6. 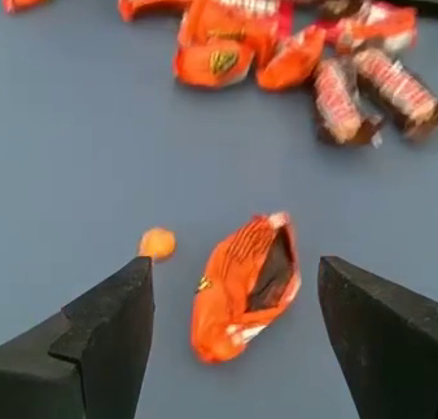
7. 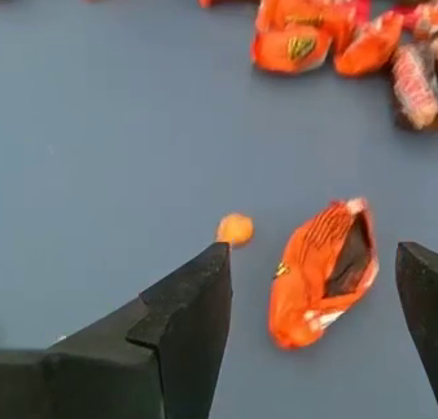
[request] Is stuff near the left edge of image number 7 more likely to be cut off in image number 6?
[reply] yes
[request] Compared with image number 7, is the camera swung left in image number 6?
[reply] no
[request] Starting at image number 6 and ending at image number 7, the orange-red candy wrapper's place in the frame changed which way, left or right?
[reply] right
